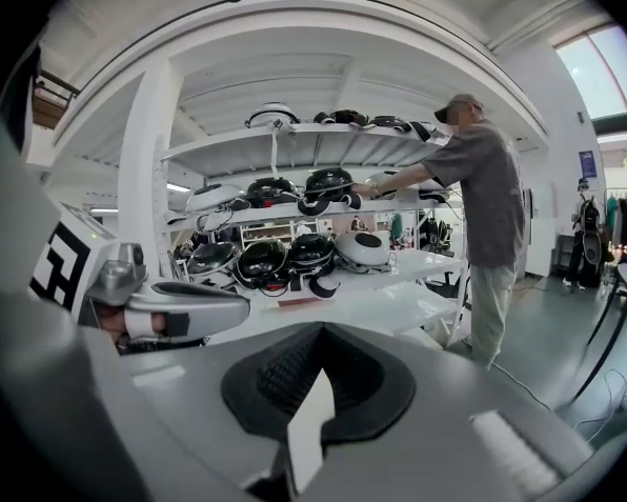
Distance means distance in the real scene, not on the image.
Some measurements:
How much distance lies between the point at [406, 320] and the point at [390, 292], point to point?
approximately 46.8 cm
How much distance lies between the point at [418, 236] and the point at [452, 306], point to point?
approximately 71.0 cm
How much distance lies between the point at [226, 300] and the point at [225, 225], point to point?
approximately 68.2 cm
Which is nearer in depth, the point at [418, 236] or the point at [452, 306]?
the point at [452, 306]
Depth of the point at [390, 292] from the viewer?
approximately 138.4 cm
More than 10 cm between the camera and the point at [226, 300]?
yes
